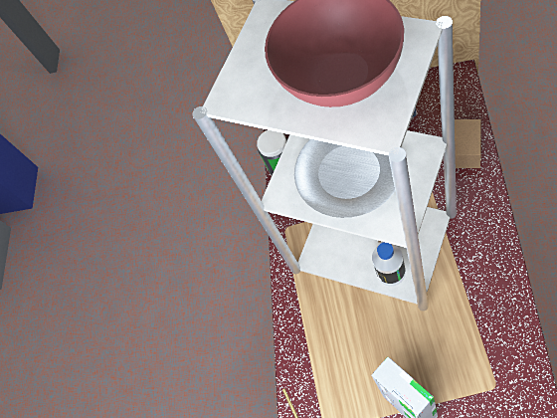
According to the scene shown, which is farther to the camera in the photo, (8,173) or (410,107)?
(8,173)

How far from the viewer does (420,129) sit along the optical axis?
144.5 cm

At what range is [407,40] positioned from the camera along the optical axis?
84.2cm

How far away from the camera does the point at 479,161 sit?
134.4 centimetres

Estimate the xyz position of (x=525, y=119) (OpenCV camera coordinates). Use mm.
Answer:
(919, -331, 2388)

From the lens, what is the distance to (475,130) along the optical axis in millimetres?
1347

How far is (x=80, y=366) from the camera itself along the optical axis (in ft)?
7.855

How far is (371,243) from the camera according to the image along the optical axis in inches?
52.99

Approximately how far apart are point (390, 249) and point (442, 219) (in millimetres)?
190

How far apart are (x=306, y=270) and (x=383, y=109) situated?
2.000ft

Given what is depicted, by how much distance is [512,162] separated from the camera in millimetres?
2325

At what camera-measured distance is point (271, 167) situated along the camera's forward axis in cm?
143.9

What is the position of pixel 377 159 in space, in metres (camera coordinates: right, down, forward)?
(0.167, -0.083, 1.098)

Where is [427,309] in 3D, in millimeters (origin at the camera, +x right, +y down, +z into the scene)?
(289, 194, 1262)

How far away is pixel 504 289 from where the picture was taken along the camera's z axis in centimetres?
124.3

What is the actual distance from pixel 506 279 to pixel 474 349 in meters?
0.154

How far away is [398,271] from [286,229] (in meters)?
0.284

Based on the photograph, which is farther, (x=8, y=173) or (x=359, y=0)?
(x=8, y=173)

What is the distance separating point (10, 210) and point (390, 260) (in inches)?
80.26

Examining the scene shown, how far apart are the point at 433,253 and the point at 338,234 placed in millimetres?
200
